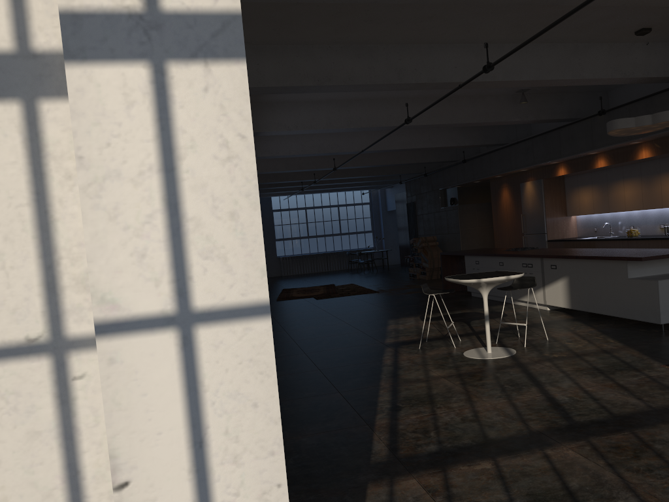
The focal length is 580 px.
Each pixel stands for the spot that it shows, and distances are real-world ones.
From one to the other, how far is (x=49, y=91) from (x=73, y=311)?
1.78 ft

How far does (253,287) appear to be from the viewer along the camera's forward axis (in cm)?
142

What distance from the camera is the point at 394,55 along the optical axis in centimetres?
749

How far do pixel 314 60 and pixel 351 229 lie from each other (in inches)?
777

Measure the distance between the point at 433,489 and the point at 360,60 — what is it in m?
5.56

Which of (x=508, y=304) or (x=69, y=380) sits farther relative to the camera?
(x=508, y=304)

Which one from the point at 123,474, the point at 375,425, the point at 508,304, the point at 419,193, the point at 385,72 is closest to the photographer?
the point at 123,474

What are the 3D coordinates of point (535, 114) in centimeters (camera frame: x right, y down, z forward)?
(342, -290, 1124)

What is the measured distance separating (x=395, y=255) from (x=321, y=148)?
1425 centimetres

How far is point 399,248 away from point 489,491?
2215 centimetres

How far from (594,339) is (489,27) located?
13.4 ft

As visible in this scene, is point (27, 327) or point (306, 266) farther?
point (306, 266)

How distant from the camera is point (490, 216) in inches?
664

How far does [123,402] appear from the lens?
1.35 m

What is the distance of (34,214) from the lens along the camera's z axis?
141 cm

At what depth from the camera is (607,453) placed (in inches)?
148

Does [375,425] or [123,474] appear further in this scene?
[375,425]

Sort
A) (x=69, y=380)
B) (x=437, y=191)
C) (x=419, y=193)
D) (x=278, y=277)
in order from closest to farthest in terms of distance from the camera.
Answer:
(x=69, y=380), (x=437, y=191), (x=419, y=193), (x=278, y=277)

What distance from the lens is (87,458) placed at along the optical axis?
1460mm

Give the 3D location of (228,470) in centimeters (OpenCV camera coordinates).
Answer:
(-32, 50, 141)

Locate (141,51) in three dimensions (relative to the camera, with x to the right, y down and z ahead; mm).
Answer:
(-504, -490, 1339)

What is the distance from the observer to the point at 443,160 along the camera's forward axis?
55.6ft

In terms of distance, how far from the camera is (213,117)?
1.38 m
